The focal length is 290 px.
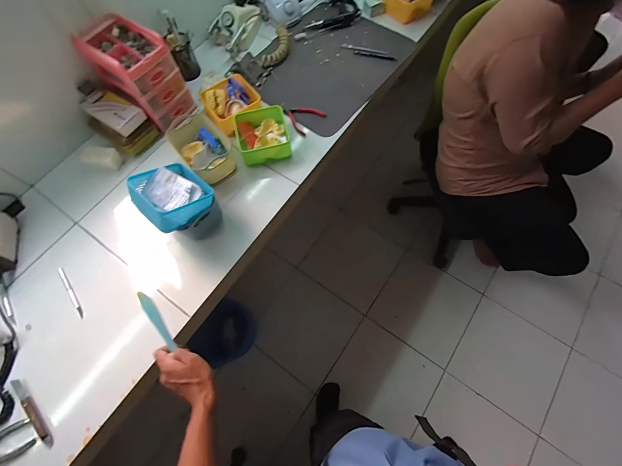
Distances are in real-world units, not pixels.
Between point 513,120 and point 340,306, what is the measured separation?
0.99 metres

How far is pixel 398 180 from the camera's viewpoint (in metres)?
1.44

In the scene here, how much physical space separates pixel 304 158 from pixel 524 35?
56.3cm

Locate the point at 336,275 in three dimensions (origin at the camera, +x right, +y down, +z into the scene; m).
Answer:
(0.134, 0.225, 1.535)

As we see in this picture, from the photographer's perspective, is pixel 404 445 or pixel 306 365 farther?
pixel 306 365

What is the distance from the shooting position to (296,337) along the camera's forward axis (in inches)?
53.79

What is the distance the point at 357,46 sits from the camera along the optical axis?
37.18 inches

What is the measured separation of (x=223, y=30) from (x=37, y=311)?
0.92 meters

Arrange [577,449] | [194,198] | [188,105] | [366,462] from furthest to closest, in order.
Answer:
[577,449] > [188,105] > [194,198] > [366,462]

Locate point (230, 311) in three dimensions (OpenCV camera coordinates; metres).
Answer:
(-0.364, 0.360, 1.337)

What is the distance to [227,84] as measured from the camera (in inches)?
32.04

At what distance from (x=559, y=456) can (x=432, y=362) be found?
549 mm

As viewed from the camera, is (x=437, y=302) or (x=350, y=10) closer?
(x=350, y=10)

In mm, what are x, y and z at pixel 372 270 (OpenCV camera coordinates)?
(315, 190, 1501)

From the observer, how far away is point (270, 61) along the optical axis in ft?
2.96

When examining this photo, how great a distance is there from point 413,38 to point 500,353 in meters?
1.33

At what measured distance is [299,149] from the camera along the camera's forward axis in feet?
2.65

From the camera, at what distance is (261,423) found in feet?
4.06

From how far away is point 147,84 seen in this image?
0.72 meters

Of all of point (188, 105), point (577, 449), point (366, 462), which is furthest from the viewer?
point (577, 449)

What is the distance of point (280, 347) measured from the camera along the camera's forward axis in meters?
1.35

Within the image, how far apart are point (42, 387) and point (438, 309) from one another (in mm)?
1378
